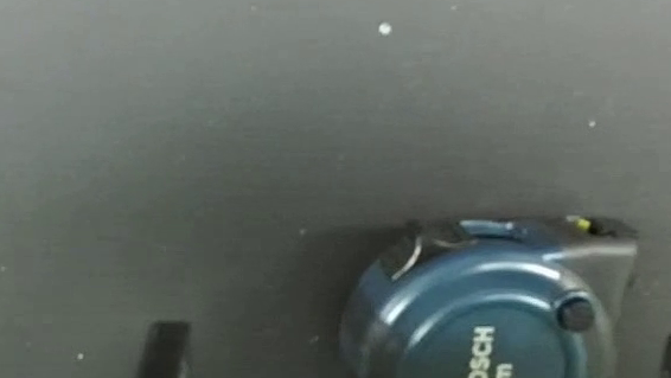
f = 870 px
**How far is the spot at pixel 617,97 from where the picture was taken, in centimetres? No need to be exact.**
About 21 centimetres.

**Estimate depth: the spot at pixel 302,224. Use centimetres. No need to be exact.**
About 22 centimetres.

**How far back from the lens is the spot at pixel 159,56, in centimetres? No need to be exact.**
About 20 centimetres.

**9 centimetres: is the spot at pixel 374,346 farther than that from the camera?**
Yes.

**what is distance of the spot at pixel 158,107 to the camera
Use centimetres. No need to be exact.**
About 21 centimetres.

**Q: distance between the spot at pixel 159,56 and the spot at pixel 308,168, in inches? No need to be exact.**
About 2 inches.

